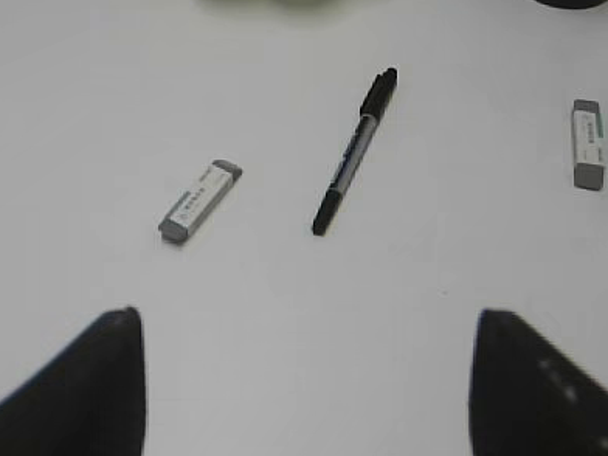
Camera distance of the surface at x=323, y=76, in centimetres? ~50.2 centimetres
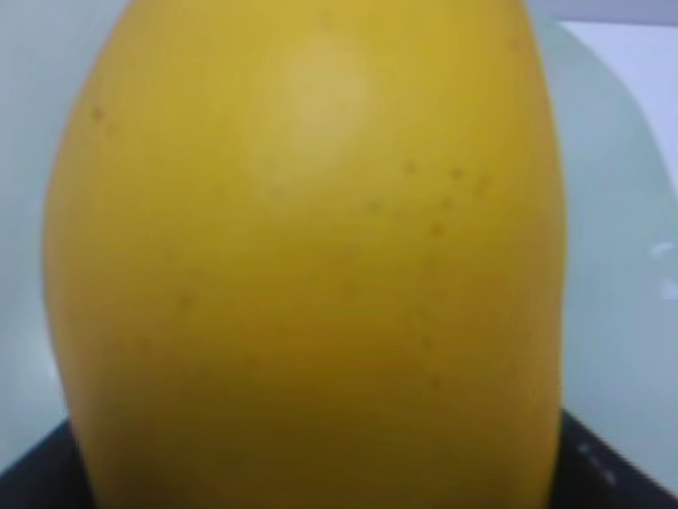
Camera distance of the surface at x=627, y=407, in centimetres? ~18.6 centimetres
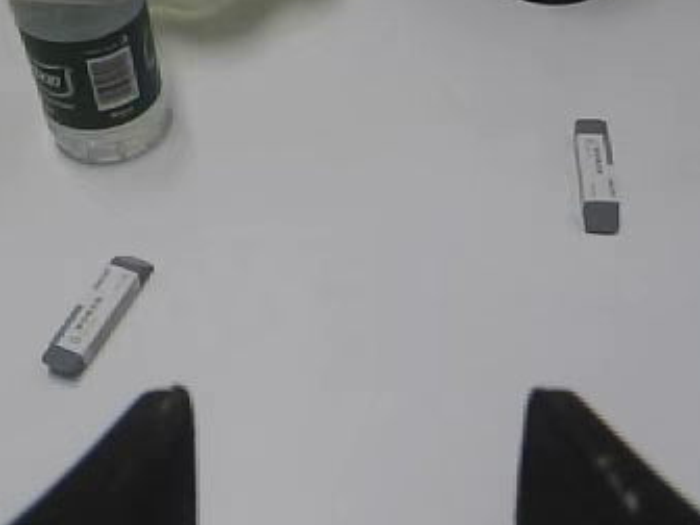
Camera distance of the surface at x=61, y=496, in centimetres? ~9.3 centimetres
